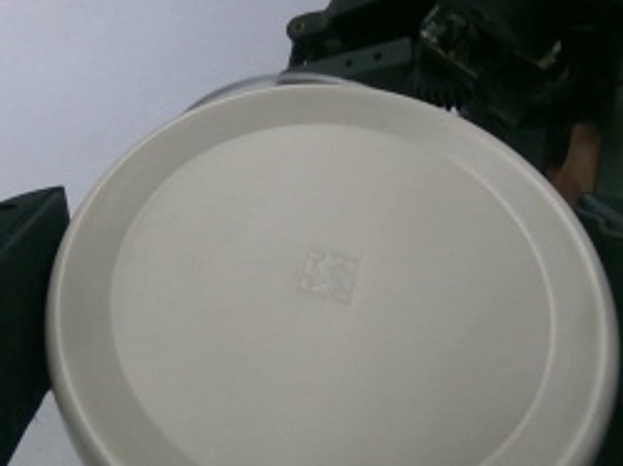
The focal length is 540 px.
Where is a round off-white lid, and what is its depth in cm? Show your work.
Pixel: (330, 325)
Edges: (48, 322), (614, 322)
Apparent size = 614 - 48 = 566 px
Actual size ~ 7.7 cm
Depth = focal length * actual size / apparent size = 540 * 7.7 / 566 = 7.3 cm
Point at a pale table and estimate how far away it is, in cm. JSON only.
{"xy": [6, 105], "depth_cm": 37.3}
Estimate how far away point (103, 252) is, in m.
0.08
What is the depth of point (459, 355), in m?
0.07
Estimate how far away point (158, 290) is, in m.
0.07
